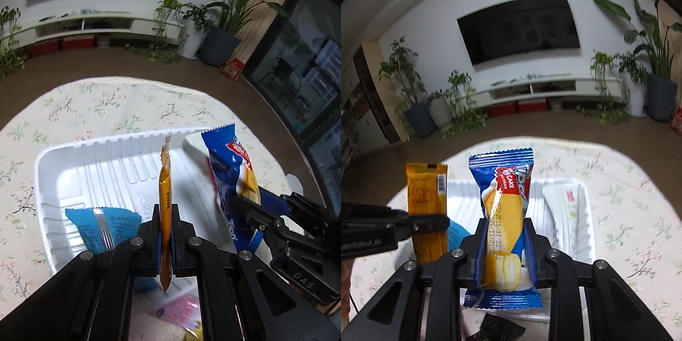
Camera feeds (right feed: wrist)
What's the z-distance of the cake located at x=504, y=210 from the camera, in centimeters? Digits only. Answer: 11.4
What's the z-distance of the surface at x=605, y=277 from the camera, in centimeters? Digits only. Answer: 5.4
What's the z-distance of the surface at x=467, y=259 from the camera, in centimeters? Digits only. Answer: 7.1
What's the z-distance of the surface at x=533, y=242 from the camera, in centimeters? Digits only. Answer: 8.7
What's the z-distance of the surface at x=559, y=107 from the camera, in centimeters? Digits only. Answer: 176.9
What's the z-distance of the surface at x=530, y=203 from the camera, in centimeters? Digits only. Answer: 26.0
